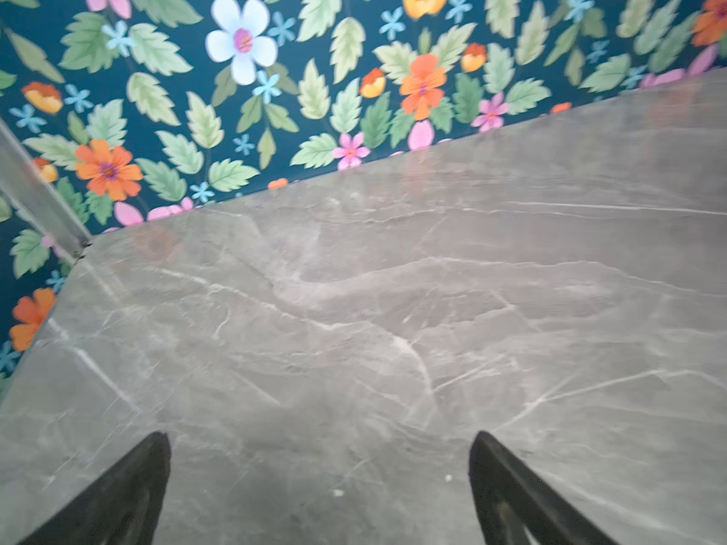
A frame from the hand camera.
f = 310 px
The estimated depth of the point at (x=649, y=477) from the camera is 19.8 cm.
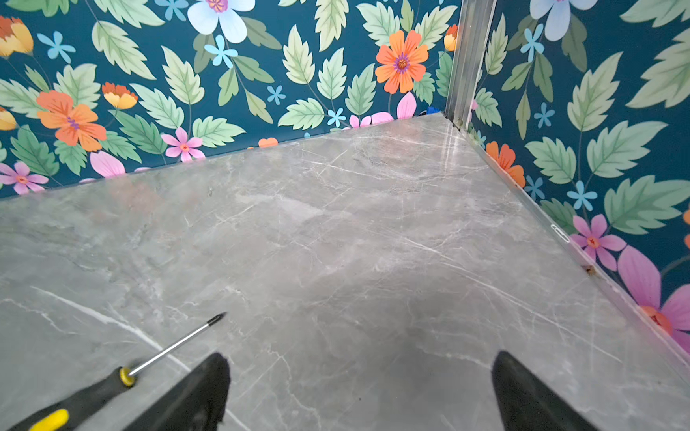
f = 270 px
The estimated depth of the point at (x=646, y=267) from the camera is 23.7 cm.
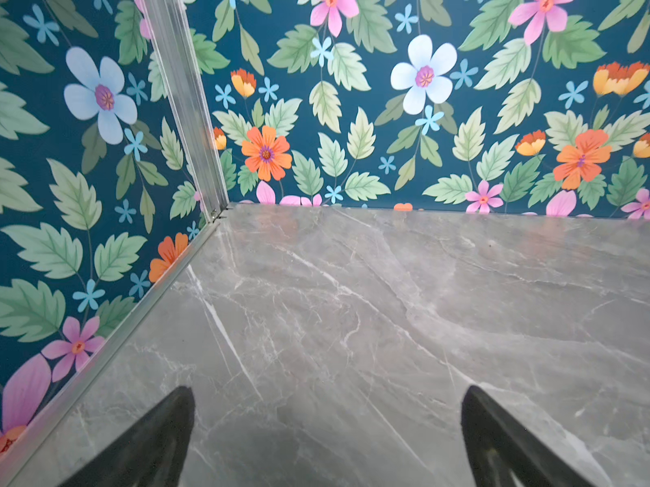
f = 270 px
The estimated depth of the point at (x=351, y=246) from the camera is 37.8 cm.
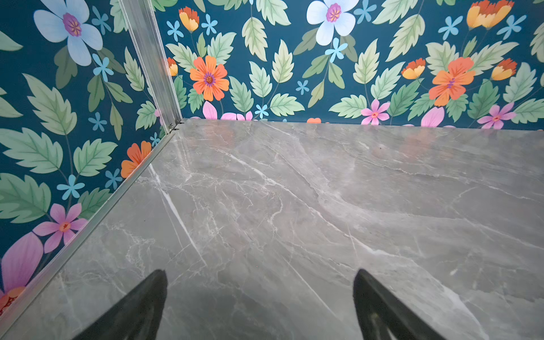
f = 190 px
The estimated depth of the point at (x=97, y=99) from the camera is 28.5 cm.
